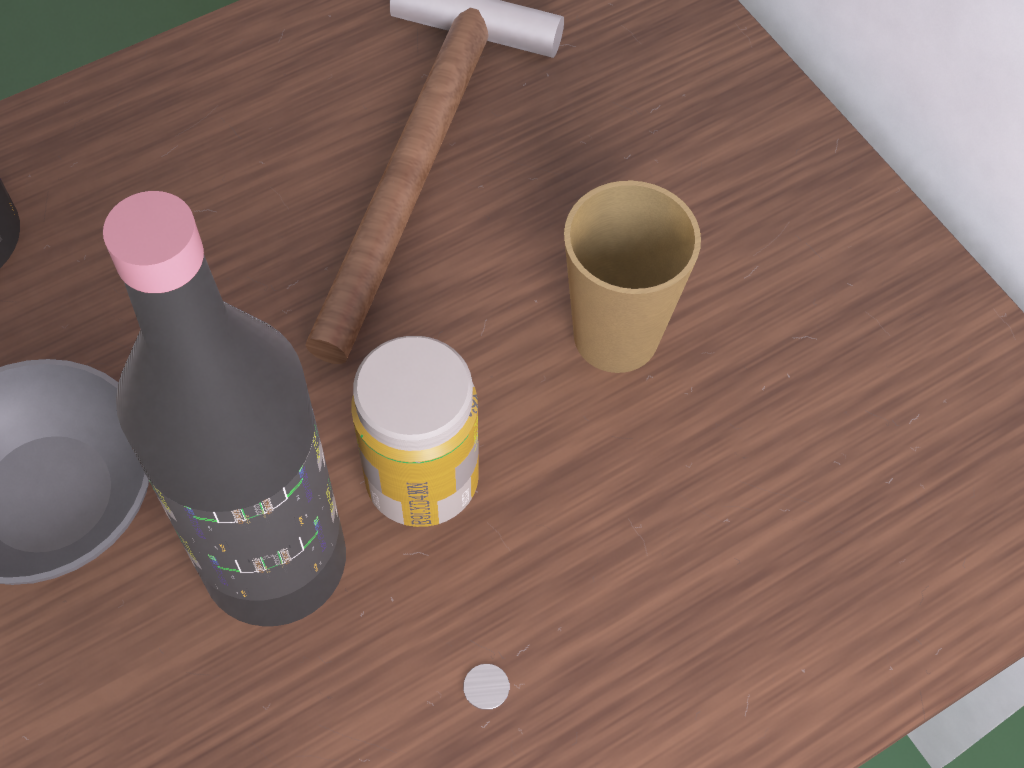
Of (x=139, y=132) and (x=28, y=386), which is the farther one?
(x=139, y=132)

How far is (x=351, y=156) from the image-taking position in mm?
842

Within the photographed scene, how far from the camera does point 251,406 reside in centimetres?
52.5

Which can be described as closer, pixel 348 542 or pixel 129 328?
pixel 348 542

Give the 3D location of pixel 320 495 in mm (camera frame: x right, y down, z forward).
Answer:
(-87, 51, 620)

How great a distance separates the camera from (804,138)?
2.805ft

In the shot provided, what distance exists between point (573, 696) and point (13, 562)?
29.6 cm

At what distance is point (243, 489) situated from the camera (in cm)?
55.3

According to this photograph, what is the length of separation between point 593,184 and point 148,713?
40.0cm

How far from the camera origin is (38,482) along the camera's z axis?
731 mm

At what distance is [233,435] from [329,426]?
227 mm

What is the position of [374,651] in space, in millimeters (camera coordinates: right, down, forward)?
(-70, 136, 693)

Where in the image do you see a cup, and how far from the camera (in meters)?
[631, 256], 0.758 meters

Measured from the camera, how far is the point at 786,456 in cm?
74.9

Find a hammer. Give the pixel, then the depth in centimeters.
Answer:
(420, 149), 81.6 centimeters

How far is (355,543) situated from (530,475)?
10.1cm

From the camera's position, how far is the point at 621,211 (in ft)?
2.39

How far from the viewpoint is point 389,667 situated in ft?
2.26

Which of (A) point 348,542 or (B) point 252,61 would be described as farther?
(B) point 252,61
